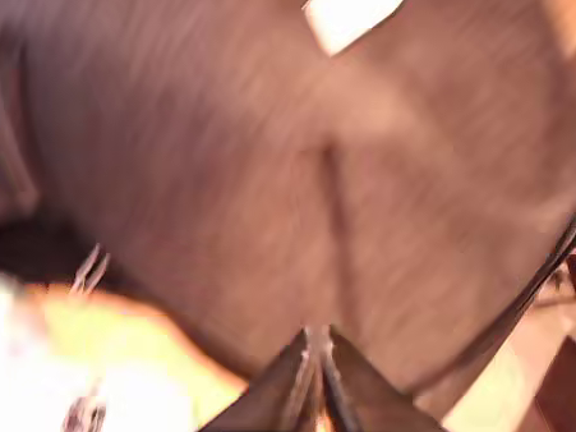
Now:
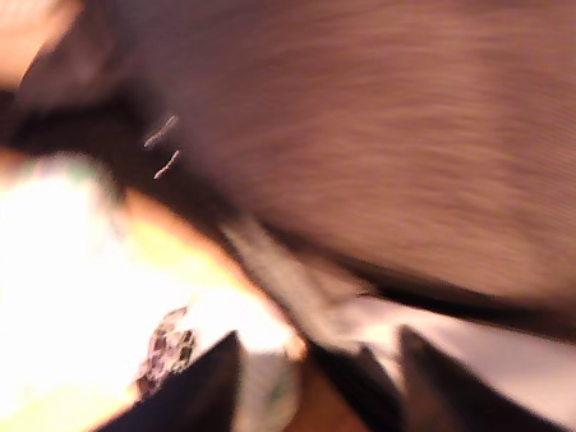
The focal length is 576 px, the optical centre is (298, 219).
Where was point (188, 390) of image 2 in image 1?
on the gripper
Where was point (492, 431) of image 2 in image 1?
on the gripper
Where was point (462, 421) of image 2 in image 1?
on the gripper
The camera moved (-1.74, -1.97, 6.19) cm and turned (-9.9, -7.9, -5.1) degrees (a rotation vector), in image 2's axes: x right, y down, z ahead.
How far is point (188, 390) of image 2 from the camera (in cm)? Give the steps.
Match in image 1: it moves with the camera, so can't triangulate
Depth by eye ≈ 10.0 cm
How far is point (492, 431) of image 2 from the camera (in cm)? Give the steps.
Match in image 1: it moves with the camera, so can't triangulate
Depth by eye ≈ 8.4 cm
